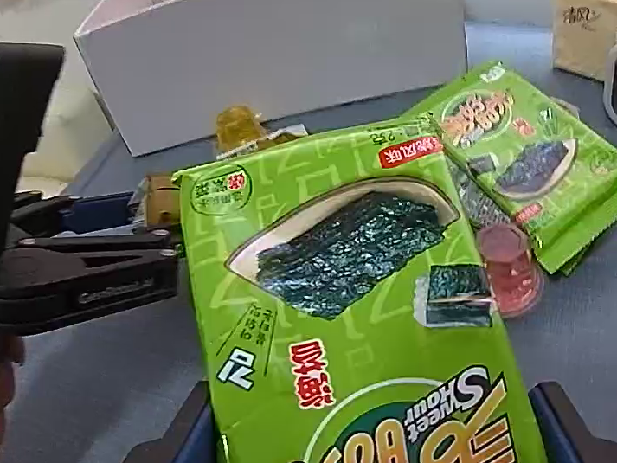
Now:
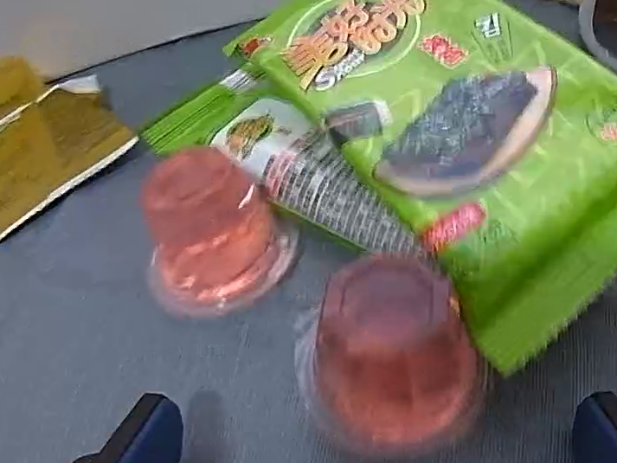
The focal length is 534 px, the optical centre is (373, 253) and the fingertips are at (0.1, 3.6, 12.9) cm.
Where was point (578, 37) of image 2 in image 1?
[602, 110]
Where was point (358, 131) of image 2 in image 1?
[484, 170]
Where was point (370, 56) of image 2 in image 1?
[487, 130]
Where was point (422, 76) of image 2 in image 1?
[513, 142]
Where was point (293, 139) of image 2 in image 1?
[448, 171]
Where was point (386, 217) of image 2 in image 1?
[497, 210]
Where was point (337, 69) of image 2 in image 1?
[471, 137]
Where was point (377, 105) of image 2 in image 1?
[492, 156]
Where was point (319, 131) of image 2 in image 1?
[462, 168]
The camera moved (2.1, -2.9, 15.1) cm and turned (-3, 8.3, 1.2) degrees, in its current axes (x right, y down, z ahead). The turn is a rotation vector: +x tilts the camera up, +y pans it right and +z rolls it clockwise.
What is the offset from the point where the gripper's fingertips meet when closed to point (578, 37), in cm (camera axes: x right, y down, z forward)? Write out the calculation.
Same point in image 1: (602, 110)
Lens distortion: too large to triangulate
Depth by eye ≈ 22.2 cm
Right of the camera ≈ 9.6 cm
Down from the camera ≈ -10.1 cm
Offset = (right, down, depth) − fingertips = (9.6, -10.1, 22.2) − (0.1, 3.6, 12.9) = (9.5, -13.7, 9.3) cm
Between the fingers? no
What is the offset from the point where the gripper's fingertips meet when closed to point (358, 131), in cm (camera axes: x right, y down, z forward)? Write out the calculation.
Same point in image 1: (484, 170)
Lens distortion: small
With the camera's turn undone = (484, 170) rotated by (3, -8.3, -1.2) degrees = (404, 141)
Parallax in x = 404 − 358 = 46 px
Pixels from centre = 404 − 373 = 31 px
Depth = (focal length × move right − pixels from centre × move ahead) / parallax = (534 × 2.1 − 31 × 15.1) / 46 = (1121.4 − 468.1) / 46 = 653.3 / 46 = 14.2 cm
Right of the camera = (x − centre x) × depth / focal length = (358 − 373) × 14.2 / 534 = -0.4 cm
Down from the camera = (y − centre y) × depth / focal length = (131 − 253) × 14.2 / 534 = -3.2 cm
Offset = (right, down, depth) − fingertips = (-0.4, -3.2, 14.2) − (0.1, 3.6, 12.9) = (-0.5, -6.8, 1.3) cm
Between the fingers? no
